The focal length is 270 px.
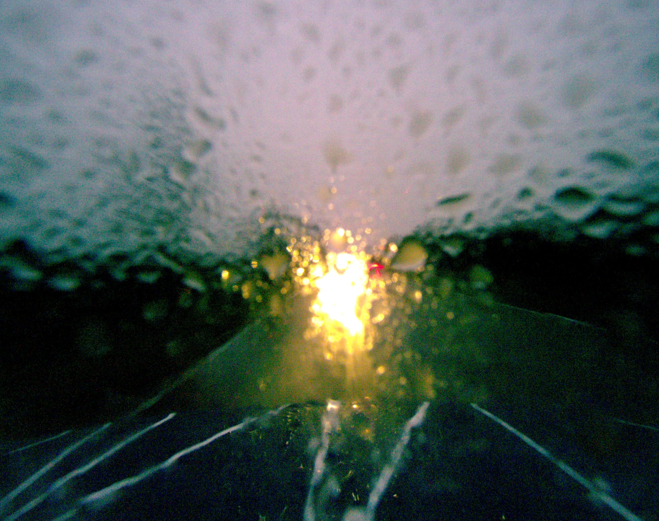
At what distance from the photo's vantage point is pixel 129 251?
29.0 feet

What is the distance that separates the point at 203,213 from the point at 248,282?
633 cm

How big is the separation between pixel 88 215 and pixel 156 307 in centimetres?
339

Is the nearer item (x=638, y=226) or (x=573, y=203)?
(x=638, y=226)

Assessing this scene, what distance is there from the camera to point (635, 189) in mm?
10183

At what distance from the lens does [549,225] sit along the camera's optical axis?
14.1 meters

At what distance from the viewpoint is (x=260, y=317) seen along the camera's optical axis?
899 cm

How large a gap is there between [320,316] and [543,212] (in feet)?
40.8

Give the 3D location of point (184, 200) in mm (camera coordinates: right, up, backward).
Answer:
(-5618, 2311, -10773)

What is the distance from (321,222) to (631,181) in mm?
49123

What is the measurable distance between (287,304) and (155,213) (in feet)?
19.6

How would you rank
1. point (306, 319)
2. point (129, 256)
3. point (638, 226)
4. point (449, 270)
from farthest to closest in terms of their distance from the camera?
point (449, 270), point (638, 226), point (129, 256), point (306, 319)

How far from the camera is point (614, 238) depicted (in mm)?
9903

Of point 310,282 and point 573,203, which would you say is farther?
point 310,282

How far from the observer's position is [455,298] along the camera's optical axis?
1180 cm

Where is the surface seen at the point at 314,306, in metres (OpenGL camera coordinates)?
(-0.59, -1.81, -10.63)

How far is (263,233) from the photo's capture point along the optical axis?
2743 centimetres

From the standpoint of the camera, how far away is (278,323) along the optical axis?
7.84m

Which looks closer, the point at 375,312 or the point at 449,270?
the point at 375,312

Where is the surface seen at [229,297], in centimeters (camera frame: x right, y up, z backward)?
(-534, -201, -1459)

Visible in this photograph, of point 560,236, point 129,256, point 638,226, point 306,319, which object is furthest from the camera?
point 560,236

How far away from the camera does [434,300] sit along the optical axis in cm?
1123

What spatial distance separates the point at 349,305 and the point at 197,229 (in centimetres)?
711
